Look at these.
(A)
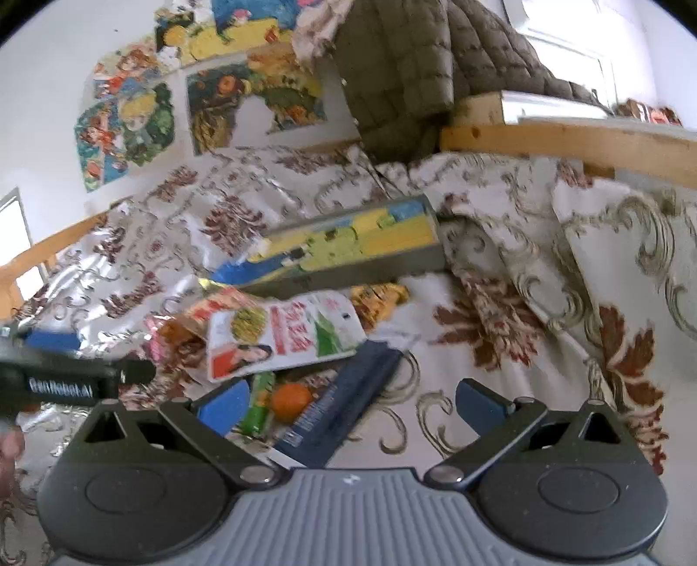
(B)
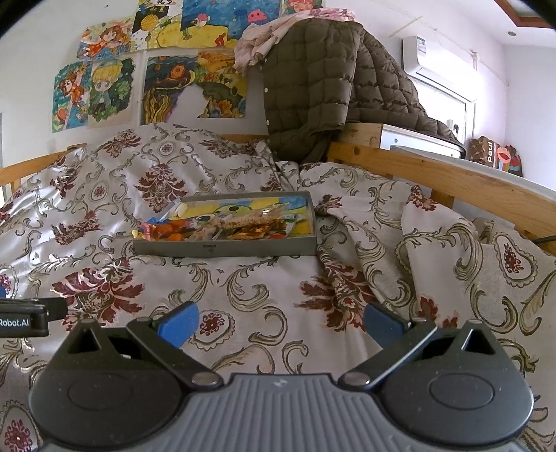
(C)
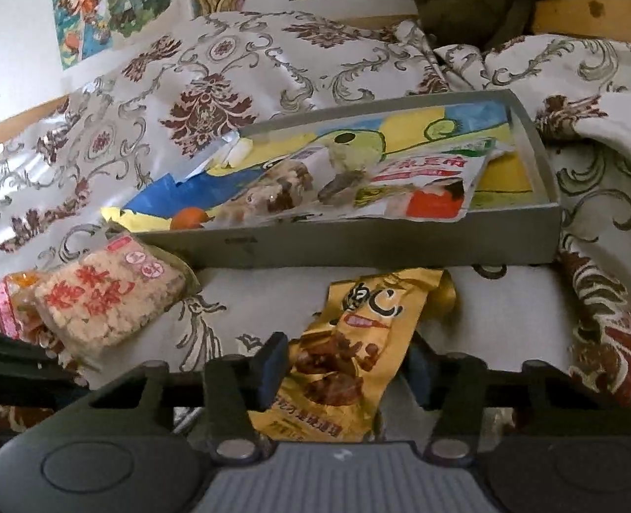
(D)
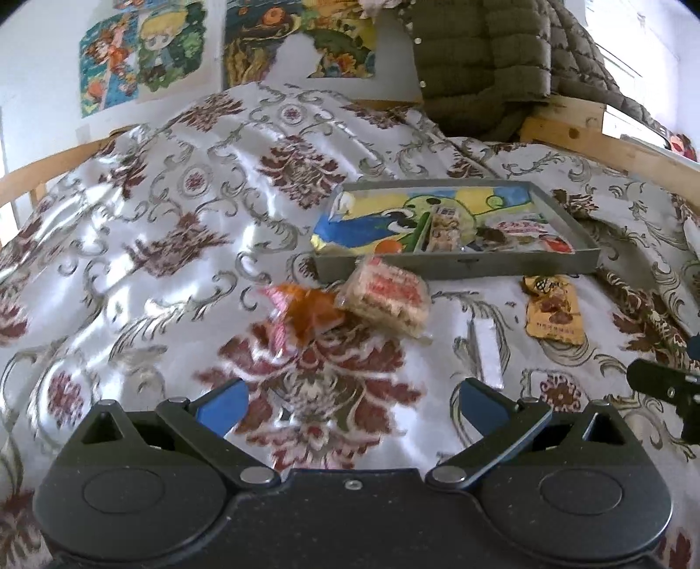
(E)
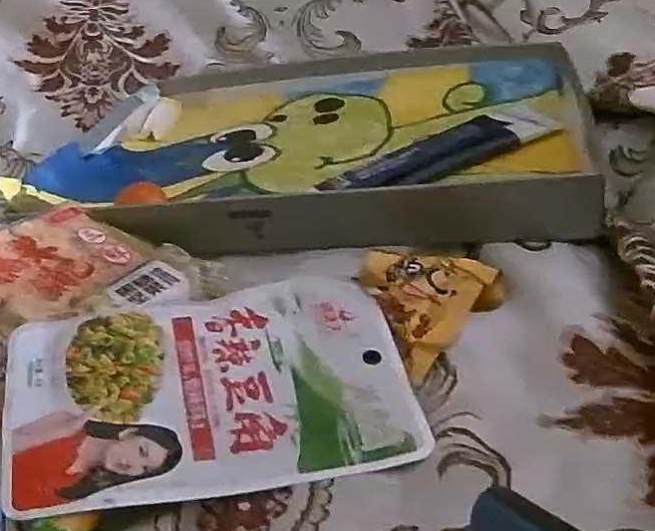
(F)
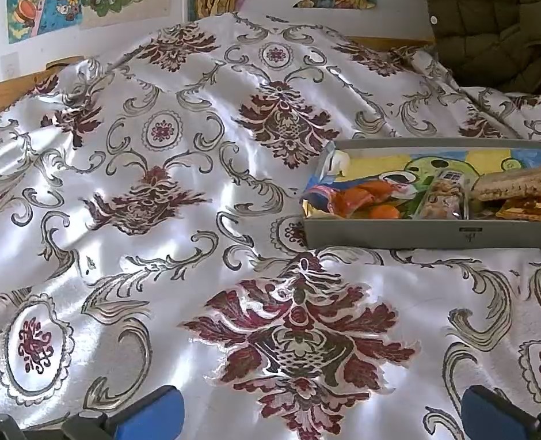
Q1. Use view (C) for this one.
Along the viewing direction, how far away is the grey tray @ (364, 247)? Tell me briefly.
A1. Looks like 197 mm.

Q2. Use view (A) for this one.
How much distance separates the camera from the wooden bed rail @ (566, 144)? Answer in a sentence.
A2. I'd estimate 352 mm.

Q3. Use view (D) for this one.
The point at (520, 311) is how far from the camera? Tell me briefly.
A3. Estimated at 292 mm.

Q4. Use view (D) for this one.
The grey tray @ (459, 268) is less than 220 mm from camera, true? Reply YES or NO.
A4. NO

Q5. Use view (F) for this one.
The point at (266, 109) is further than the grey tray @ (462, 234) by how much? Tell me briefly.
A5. by 295 mm

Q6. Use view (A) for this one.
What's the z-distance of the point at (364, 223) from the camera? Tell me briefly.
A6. Estimated at 598 mm.

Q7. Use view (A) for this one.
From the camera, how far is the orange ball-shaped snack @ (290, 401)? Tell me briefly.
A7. Somewhere near 250 mm.

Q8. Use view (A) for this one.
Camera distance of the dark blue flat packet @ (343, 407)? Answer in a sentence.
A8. The camera is 236 mm from the dark blue flat packet @ (343, 407).

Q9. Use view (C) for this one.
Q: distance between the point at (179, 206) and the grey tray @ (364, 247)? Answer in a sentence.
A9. That's roughly 245 mm.

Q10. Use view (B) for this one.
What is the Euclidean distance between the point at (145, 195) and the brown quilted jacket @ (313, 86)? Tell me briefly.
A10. Straight line: 635 mm.

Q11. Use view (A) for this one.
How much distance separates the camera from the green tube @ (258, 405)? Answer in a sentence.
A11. I'd estimate 254 mm.

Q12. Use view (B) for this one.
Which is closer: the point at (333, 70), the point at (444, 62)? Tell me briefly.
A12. the point at (333, 70)

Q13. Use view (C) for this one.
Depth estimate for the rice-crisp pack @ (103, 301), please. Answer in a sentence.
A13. The depth is 200 mm.

